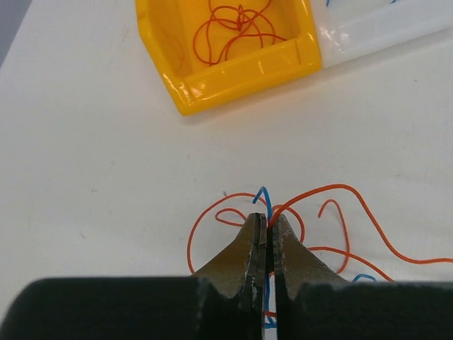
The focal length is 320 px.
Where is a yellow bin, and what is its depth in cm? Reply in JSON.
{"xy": [229, 47], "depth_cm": 30.3}
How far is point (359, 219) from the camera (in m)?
0.24
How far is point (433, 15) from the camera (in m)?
0.25
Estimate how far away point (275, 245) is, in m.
0.11
